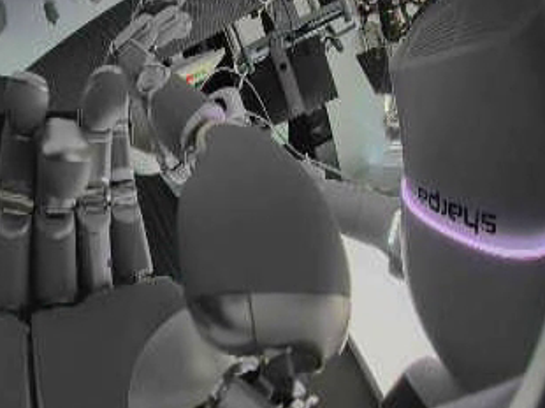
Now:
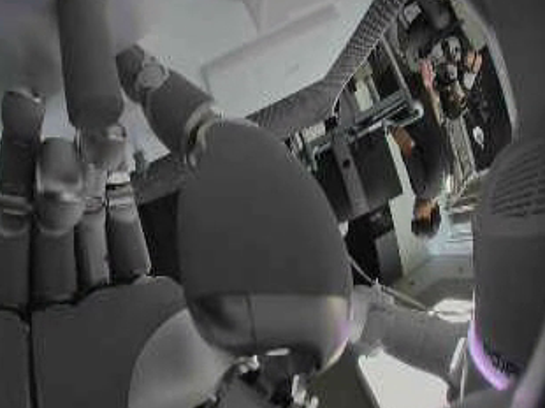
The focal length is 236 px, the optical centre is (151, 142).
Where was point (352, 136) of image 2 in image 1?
[289, 41]
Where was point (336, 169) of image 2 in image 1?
[273, 72]
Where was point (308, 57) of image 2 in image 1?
out of view
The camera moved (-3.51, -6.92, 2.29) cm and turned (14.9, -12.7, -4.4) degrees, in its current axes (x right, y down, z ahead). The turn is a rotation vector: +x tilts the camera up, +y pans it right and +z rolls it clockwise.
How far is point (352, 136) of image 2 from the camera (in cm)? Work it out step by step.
Same point in image 1: (289, 41)
Lens distortion: too large to triangulate
Estimated depth ≈ 99.4 cm
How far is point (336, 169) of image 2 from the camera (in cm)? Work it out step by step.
Same point in image 1: (273, 72)
Lens distortion: too large to triangulate
Estimated depth ≈ 97.7 cm
